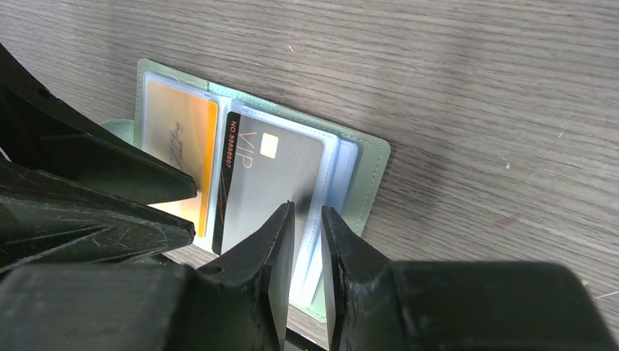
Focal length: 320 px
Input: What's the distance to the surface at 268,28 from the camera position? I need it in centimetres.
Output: 15.0
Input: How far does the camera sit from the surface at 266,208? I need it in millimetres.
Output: 172
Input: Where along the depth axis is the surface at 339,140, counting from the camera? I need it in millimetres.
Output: 146
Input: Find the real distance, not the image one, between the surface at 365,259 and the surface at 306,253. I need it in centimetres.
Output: 9.1
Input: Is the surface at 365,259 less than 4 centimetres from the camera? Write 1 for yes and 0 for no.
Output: 0
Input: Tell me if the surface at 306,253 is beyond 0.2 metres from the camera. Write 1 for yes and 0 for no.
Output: 0
